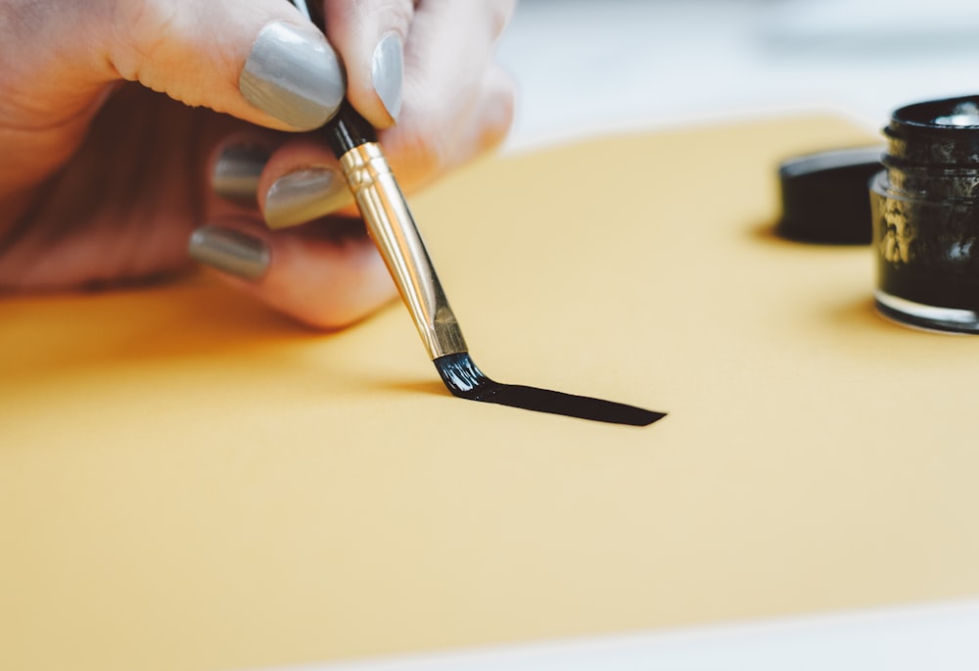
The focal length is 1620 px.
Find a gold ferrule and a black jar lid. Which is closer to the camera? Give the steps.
Gold ferrule: at (402, 249), depth ≈ 22.5 cm
Black jar lid: at (828, 196), depth ≈ 27.7 cm
Comparison: 22.5 < 27.7
Answer: gold ferrule
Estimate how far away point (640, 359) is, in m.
0.23
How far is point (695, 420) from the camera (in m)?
0.20
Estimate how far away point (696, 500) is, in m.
0.19
